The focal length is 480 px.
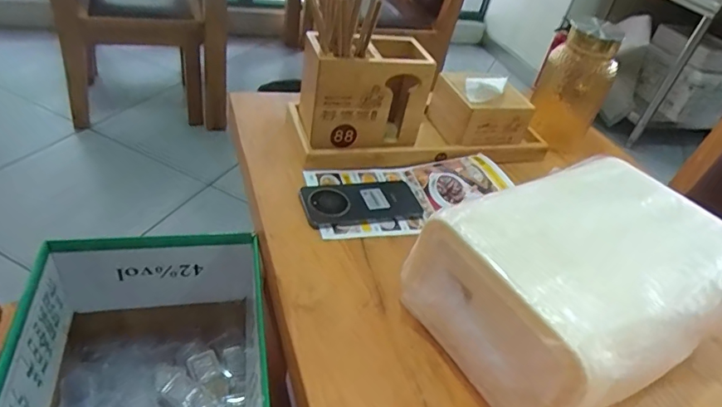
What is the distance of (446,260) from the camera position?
45.2cm

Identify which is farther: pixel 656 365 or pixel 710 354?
pixel 710 354

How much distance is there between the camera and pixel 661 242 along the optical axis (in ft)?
1.544

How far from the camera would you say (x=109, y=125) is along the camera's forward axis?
179.8cm

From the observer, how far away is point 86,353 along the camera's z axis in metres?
0.650

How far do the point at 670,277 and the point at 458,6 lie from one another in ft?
6.397

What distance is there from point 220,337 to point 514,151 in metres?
0.552

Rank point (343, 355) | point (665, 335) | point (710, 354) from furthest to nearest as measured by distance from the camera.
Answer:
1. point (710, 354)
2. point (343, 355)
3. point (665, 335)

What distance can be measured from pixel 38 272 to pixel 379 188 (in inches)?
16.53

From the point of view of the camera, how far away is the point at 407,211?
65.4cm

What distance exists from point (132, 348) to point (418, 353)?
0.428 metres

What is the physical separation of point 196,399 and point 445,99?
1.914 feet

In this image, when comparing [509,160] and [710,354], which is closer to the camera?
[710,354]

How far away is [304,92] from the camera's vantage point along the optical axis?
723mm

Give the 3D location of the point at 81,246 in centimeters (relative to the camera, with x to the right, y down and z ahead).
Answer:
(-33.2, 5.1, 57.1)

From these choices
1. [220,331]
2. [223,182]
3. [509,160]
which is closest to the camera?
[220,331]

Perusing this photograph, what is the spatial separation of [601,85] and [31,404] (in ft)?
2.976

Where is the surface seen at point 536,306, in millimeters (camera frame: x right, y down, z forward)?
(137, 81, 376)

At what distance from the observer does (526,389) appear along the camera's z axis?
1.322 feet

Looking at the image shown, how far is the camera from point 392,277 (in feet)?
1.838

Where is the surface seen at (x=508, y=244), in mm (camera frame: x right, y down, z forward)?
(130, 36, 424)

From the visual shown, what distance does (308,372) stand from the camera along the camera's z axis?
45.5 centimetres

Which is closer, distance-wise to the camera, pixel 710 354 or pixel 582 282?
pixel 582 282
